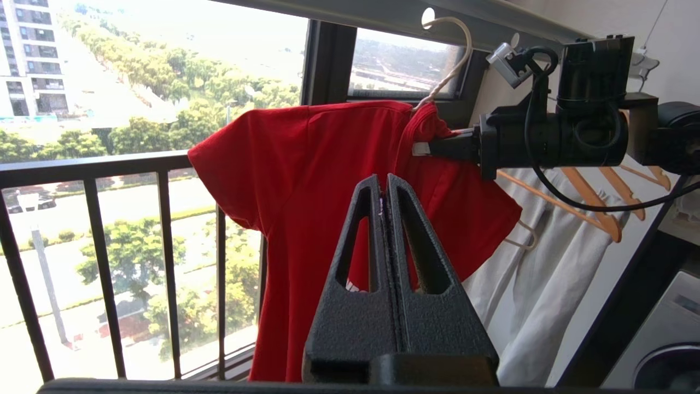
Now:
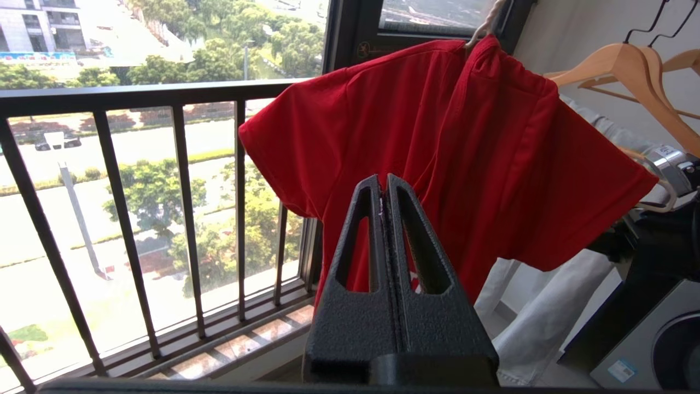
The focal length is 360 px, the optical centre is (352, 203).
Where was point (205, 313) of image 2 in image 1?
[184, 375]
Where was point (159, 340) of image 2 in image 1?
out of view
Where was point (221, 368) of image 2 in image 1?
out of view
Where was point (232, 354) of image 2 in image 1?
out of view
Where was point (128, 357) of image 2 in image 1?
out of view
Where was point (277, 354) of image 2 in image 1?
out of view
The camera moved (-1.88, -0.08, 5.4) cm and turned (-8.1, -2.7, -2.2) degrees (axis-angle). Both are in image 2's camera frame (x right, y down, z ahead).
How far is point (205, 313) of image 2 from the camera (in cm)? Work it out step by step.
Match in image 1: (184, 375)
Lens distortion: small
Corrected for the turn = (184, 375) rotated by (8.1, 2.7, 2.2) degrees = (207, 308)
Disparity in y = 308 − 313 = -5 px, too small to triangulate
Depth ≈ 119.6 cm
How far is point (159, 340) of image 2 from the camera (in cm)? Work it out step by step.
Match in image 1: out of view, so can't triangulate
Depth ≈ 111.2 cm
